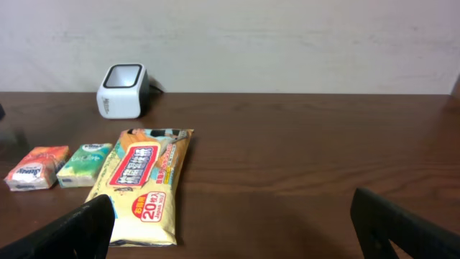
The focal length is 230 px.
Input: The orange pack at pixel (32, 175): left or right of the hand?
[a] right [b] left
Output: b
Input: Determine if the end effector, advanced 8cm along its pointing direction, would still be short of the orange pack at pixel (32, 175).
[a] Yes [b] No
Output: a
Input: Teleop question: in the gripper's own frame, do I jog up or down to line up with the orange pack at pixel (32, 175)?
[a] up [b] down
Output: b
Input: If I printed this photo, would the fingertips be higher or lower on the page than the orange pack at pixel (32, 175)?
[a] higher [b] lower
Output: b
